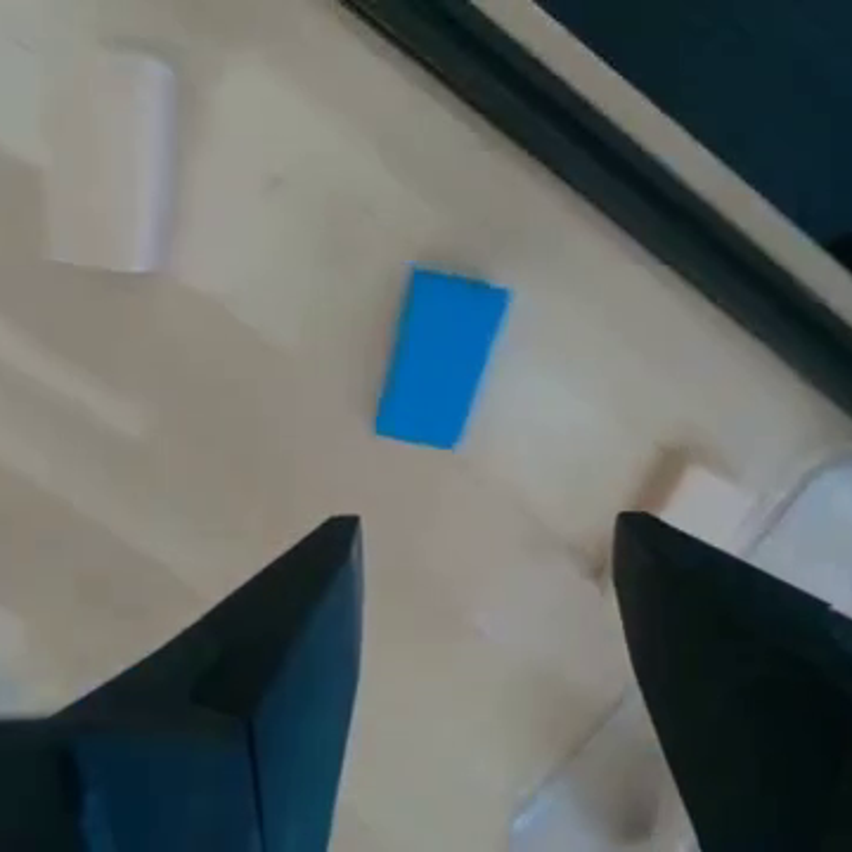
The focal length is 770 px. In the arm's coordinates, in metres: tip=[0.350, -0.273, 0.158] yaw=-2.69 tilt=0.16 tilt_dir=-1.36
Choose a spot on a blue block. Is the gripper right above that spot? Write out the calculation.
Blue block: at (439, 356)
Spot straight below the gripper: (425, 384)
Gap right in the image ≈ 0.005 m
Gap up in the image ≈ 0.010 m
Image right, in the arm's axes = (cos(yaw), sin(yaw)) = (cos(-2.69), sin(-2.69)) = (-0.900, -0.436)
Image up, in the arm's axes = (-sin(yaw), cos(yaw)) = (0.436, -0.900)
Move = gap right × image right + gap up × image up = 0.005 × (-0.900, -0.436) + 0.010 × (0.436, -0.900) = (0.000, -0.011) m
New position = tip + move = (0.350, -0.273) + (0.000, -0.011) = (0.350, -0.284) m
Length of the move = √(0.000² + (-0.011)²) = 0.011 m
Lined up (within 0.02 m)? 0.011 < 0.02, so yes
